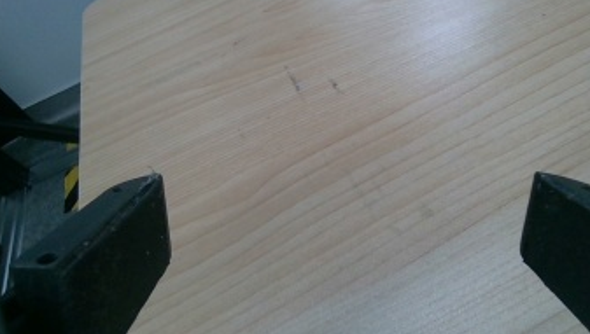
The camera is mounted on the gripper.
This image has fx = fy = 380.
Which is the closer of the two, point [230, 154] or point [130, 228]?
Answer:
Point [130, 228]
Looking at this photo, is point [491, 331] farther from the camera than point [459, 249]? Reply YES or NO.
Answer:
NO
What depth would a depth sensor at the camera report for point [344, 249]?
Answer:
6.5 in
Is point [545, 158] further away from the camera than point [62, 130]? Reply YES or NO.
Answer:
NO
From point [230, 154], how far is point [344, 249]?
Answer:
3.5 in
